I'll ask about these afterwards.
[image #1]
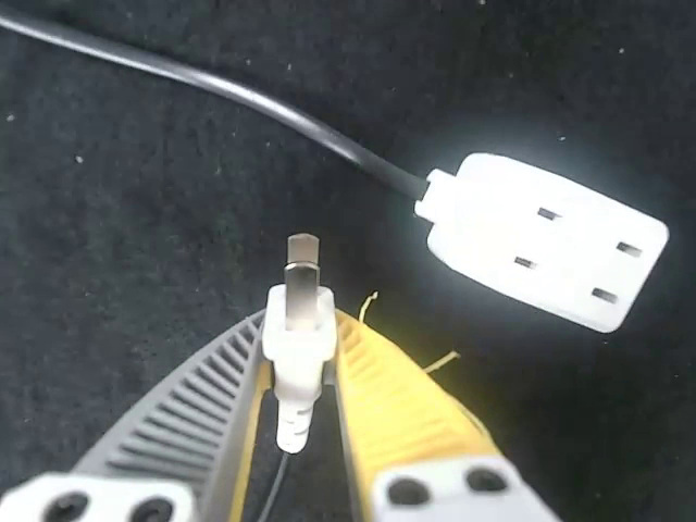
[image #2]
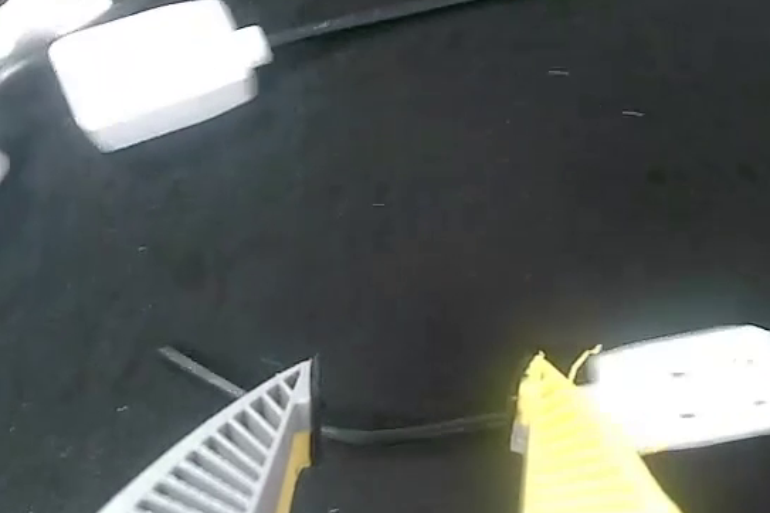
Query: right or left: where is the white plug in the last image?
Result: Left.
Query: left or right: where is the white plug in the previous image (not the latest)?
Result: Right.
